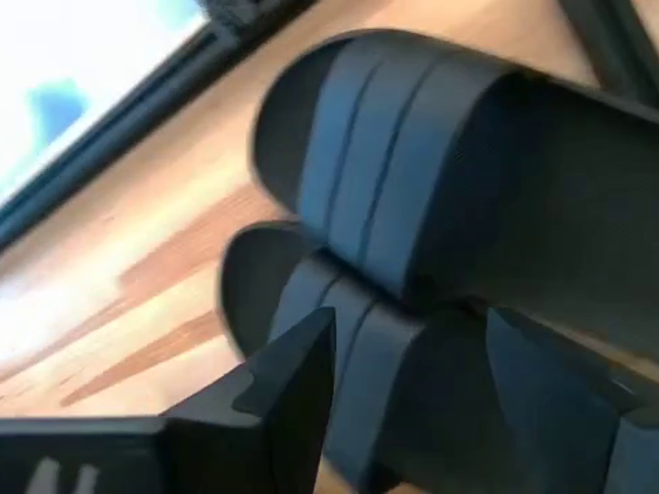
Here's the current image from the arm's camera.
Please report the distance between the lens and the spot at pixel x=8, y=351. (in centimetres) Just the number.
41.3
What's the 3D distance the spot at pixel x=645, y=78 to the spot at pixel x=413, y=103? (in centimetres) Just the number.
9.4
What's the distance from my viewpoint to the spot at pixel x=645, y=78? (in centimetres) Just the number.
15.8
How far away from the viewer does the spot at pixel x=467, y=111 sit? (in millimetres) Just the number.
138
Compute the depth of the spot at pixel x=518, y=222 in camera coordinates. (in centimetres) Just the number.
16.5
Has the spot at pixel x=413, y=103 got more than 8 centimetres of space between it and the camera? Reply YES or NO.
YES
